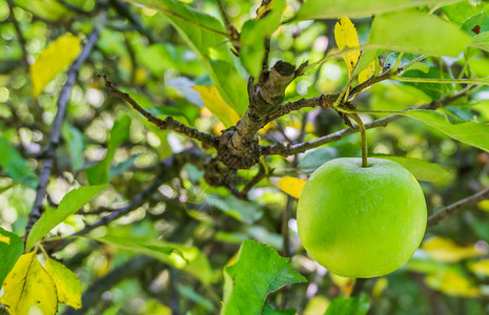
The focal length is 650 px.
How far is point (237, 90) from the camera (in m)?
0.415
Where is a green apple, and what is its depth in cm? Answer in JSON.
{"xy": [362, 216], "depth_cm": 33.9}
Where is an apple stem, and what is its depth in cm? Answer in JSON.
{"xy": [363, 138], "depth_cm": 37.3}
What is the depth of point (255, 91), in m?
0.345
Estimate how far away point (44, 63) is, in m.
0.597
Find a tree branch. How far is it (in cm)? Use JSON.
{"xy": [59, 123], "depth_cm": 56.6}
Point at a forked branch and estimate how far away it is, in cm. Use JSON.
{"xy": [159, 122], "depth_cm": 37.5}
